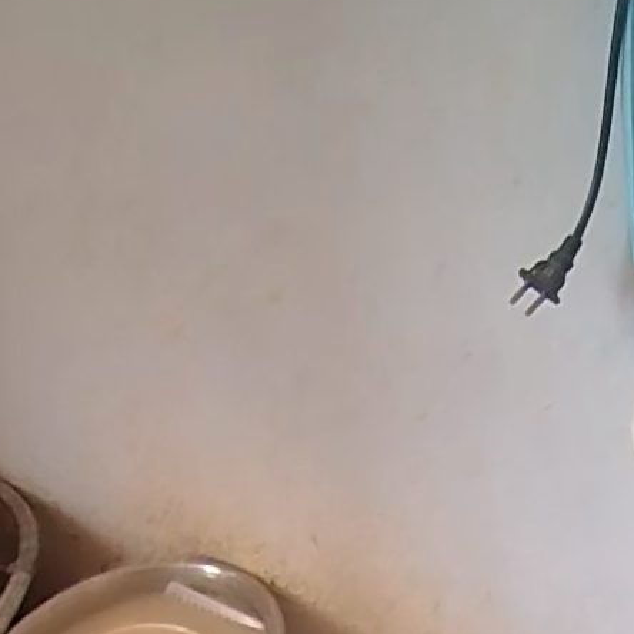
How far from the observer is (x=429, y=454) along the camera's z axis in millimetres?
629

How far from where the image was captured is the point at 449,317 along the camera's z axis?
574 millimetres

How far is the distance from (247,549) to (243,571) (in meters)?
0.028

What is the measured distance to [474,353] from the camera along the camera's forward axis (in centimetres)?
56.6

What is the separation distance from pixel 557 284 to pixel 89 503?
76.4 cm

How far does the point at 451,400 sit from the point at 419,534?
0.461 feet

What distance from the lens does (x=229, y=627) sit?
790 mm

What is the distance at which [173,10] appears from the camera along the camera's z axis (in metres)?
0.395

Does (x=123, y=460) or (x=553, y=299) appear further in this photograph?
(x=123, y=460)

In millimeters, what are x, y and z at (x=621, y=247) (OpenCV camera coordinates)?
(176, -40, 455)

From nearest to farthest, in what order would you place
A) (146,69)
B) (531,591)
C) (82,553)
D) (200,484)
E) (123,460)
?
(146,69), (531,591), (200,484), (123,460), (82,553)

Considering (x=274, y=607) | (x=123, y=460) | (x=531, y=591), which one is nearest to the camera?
(x=531, y=591)

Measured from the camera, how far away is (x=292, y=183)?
0.602 m

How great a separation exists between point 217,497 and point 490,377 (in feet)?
1.283

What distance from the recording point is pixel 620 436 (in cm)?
50.5

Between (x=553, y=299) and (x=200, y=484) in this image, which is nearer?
(x=553, y=299)

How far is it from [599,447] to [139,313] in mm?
475

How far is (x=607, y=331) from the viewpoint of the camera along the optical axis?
48.6 cm

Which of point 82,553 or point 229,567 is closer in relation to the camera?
point 229,567

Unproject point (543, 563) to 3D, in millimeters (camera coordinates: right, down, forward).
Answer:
(172, 187, 582)

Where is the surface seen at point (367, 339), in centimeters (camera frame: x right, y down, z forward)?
(4.1, 1.8, 63.7)

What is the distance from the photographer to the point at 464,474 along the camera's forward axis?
61.5cm

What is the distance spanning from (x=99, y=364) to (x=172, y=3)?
588 mm
